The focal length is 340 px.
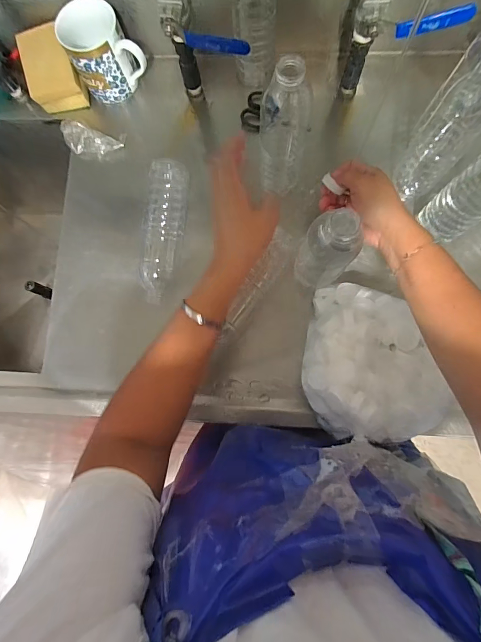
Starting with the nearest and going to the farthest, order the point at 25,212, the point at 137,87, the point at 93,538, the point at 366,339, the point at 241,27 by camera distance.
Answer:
the point at 93,538 → the point at 366,339 → the point at 241,27 → the point at 137,87 → the point at 25,212

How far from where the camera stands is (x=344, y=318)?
437 millimetres

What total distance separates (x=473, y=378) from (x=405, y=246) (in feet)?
0.495

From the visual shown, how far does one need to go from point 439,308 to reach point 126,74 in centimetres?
56.7

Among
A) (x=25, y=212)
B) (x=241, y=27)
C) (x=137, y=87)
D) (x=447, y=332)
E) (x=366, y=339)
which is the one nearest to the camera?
(x=447, y=332)

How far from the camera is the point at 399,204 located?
379 mm

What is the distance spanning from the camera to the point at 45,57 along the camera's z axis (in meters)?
0.521

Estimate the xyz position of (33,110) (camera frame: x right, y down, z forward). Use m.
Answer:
(-0.372, -0.376, 0.610)

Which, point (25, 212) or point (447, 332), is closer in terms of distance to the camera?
point (447, 332)

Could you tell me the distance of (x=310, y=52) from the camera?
53.0cm

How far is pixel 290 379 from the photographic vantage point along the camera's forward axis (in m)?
0.518

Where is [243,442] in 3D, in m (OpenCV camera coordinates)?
(0.003, 0.126, 0.356)

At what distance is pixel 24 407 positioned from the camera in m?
0.518

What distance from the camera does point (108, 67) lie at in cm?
51.3

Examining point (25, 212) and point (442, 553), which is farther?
point (25, 212)

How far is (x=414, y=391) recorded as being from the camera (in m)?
0.414

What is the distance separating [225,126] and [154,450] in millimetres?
553

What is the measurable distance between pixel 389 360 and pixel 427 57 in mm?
500

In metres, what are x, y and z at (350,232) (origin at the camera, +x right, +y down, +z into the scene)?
(0.104, -0.084, 0.323)

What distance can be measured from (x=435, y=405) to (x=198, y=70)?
23.61 inches

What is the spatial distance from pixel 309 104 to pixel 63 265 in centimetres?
49.3

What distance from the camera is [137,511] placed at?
0.260 m

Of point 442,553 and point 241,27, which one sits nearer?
point 442,553
